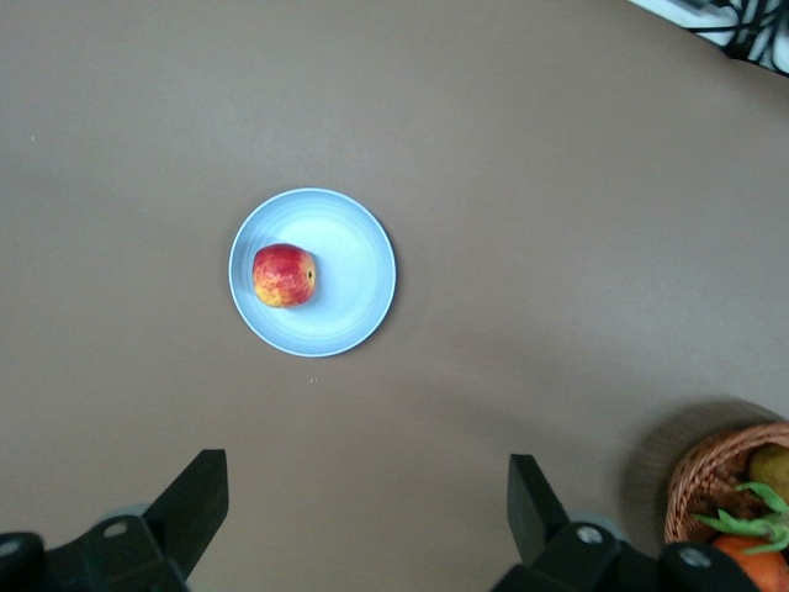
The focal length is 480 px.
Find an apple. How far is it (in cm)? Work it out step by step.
Position in the image: (284, 268)
Edges: (283, 243), (283, 307)
Apparent size = 307 − 243 = 64 px
Physical size ≈ 7.2 cm
Depth = focal length × physical size / apparent size = 480 × 7.2 / 64 = 54.0 cm
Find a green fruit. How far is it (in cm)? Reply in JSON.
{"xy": [768, 468], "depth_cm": 54.8}
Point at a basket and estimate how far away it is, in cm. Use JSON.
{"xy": [705, 477], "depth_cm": 57.9}
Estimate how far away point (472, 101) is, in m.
0.562
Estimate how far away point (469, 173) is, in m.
0.571
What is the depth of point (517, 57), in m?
0.555
